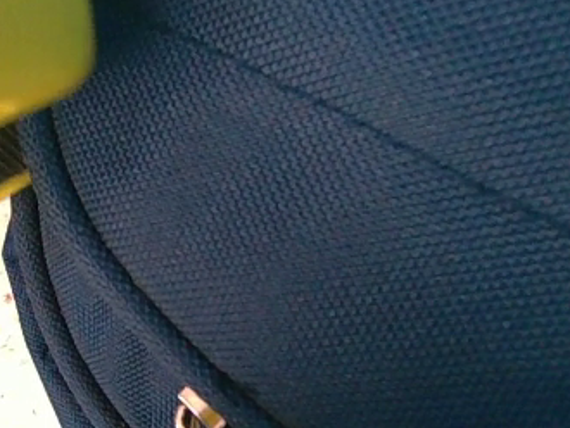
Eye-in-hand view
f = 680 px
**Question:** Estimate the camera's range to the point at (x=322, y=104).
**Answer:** The depth is 7.5 cm.

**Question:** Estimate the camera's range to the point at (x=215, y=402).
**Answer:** The depth is 8.1 cm.

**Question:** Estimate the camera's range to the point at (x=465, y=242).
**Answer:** The depth is 7.1 cm.

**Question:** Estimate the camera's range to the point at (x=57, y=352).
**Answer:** The depth is 10.2 cm.

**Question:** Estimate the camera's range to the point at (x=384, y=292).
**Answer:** The depth is 7.5 cm.

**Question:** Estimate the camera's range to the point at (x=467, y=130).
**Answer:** The depth is 7.0 cm.

